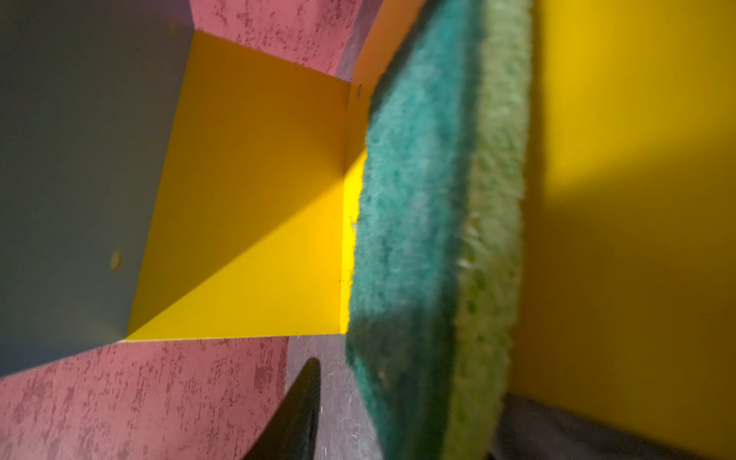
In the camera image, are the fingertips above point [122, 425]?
Yes.
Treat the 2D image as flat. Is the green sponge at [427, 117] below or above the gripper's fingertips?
Above.
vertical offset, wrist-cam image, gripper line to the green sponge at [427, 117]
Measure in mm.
80 millimetres up.
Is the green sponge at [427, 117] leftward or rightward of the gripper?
Right.
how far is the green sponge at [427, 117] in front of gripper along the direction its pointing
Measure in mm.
14 millimetres.
